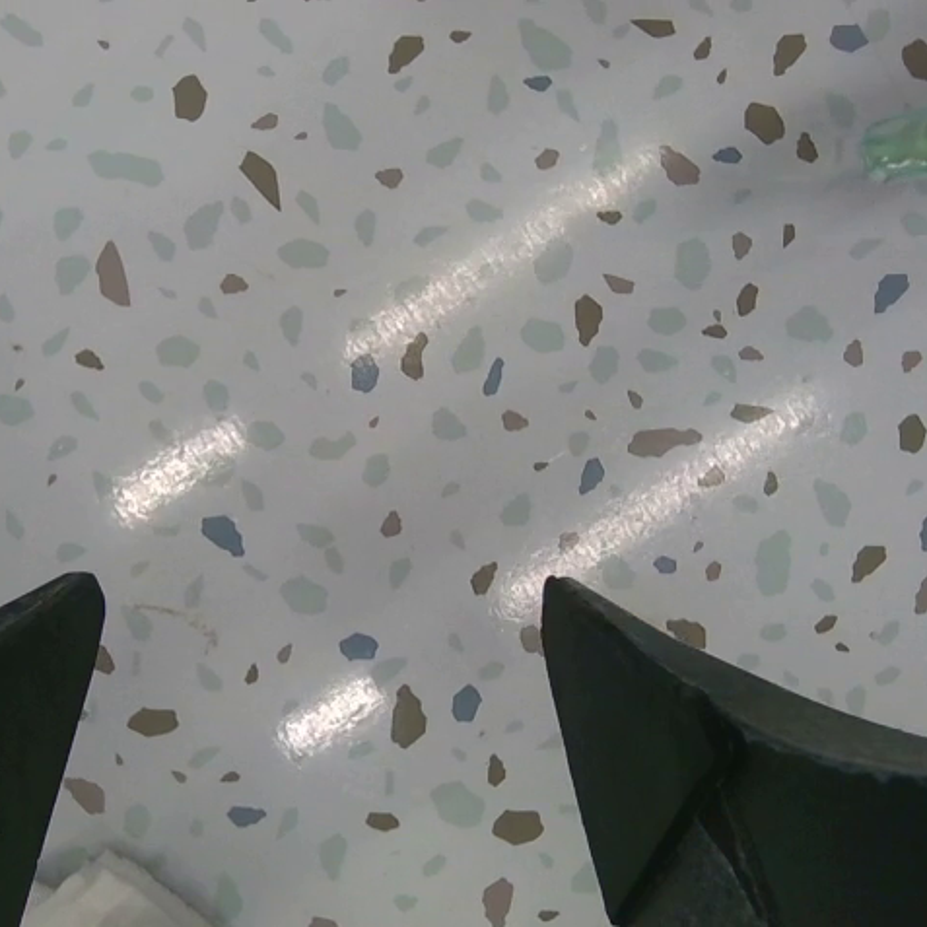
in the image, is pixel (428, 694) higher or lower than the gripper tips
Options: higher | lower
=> lower
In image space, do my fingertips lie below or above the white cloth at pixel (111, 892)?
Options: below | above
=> above
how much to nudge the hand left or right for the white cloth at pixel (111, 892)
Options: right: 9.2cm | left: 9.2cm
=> left: 9.2cm
